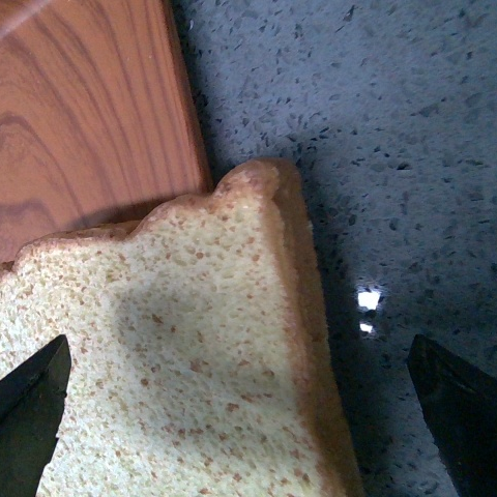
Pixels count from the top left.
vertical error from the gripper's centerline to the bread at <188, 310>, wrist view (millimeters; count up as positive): 7
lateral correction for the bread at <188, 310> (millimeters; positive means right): -10
